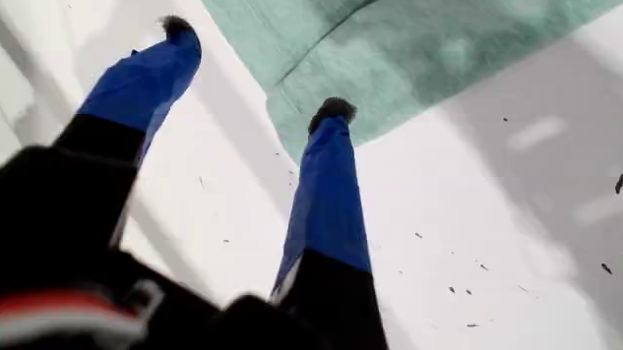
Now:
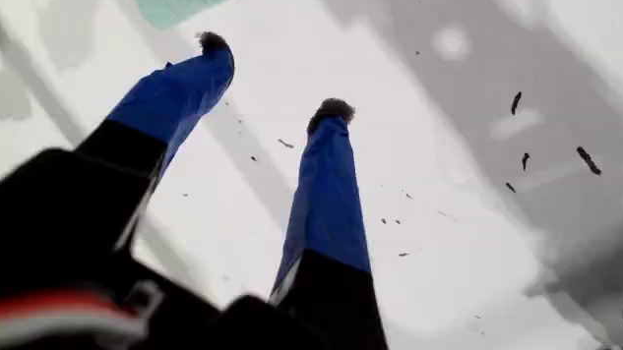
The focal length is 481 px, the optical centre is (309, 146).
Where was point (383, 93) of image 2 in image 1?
[461, 163]
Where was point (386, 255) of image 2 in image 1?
[451, 323]
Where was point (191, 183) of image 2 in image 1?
[234, 231]
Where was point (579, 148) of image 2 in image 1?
out of view
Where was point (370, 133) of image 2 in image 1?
[442, 201]
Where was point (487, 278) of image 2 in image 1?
out of view
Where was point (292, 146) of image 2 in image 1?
hidden
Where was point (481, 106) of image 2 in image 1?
[578, 186]
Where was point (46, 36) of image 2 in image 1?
[84, 76]
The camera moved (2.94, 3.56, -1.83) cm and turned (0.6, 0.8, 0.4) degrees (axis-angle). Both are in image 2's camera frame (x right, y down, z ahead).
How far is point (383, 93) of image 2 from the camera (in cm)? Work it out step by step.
Match in image 1: (461, 163)
Lens distortion: small
With the camera's turn undone = (461, 163) rotated by (-0.6, -0.8, -0.4) degrees = (454, 167)
Shift in y = 167 - 93 = 74 px
Pixels from centre = 167 - 146 = 21 px
Depth = (focal length * move down - pixels from centre * move ahead) / shift = (481 * 3.56 - 21 * (-1.83)) / 74 = (1712.36 - (-38.43)) / 74 = 1750.79 / 74 = 23.7 cm
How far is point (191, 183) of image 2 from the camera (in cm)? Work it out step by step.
Match in image 1: (234, 231)
Lens distortion: small
With the camera's turn undone = (234, 231) rotated by (-0.6, -0.8, -0.4) degrees = (228, 237)
Shift in y = 237 - 183 = 54 px
Pixels from centre = 237 - 146 = 91 px
Depth = (focal length * move down - pixels from centre * move ahead) / shift = (481 * 3.56 - 91 * (-1.83)) / 54 = (1712.36 - (-166.53)) / 54 = 1878.89 / 54 = 34.8 cm
